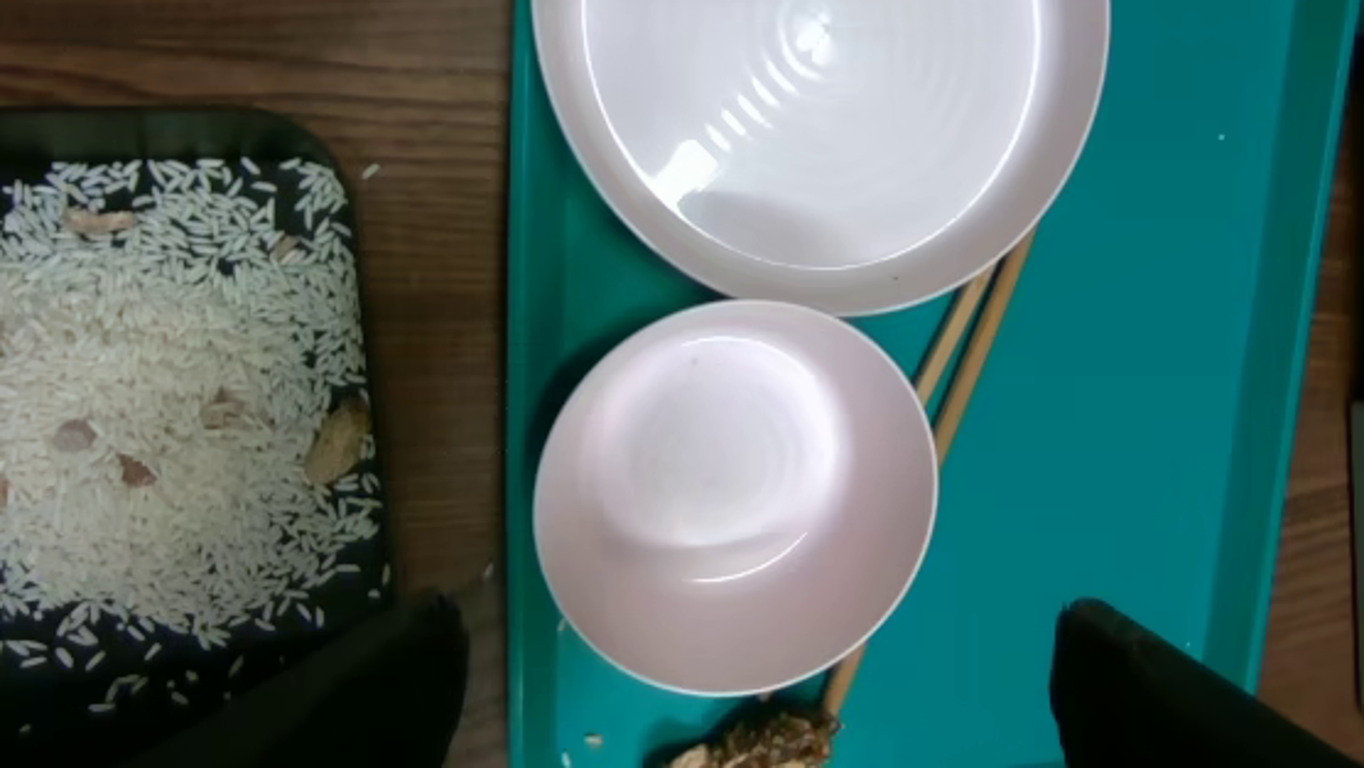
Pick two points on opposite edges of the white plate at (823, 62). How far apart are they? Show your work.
Real size ~ 17.5 cm
Opposite edges: (555, 109), (1095, 109)
Size in pixels = 1095 - 555 = 540 px
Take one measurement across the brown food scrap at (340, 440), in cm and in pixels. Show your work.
Real size ~ 2.8 cm
Opposite edges: (320, 481), (361, 400)
Size in pixels = sqrt((361 - 320)**2 + (481 - 400)**2) = 91 px
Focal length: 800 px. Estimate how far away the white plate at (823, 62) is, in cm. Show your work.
Distance = focal length * real size / size in pixels = 800 * 17.5 / 540 = 25.9 cm
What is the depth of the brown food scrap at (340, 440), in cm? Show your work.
Distance = focal length * real size / size in pixels = 800 * 2.8 / 91 = 24.6 cm
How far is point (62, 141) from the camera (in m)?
0.217
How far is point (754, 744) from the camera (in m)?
0.275
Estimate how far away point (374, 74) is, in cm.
23.6
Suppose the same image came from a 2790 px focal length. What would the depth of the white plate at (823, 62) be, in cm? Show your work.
Distance = focal length * real size / size in pixels = 2790 * 17.5 / 540 = 90.4 cm
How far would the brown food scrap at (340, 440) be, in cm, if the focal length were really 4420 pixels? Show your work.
Distance = focal length * real size / size in pixels = 4420 * 2.8 / 91 = 136.0 cm
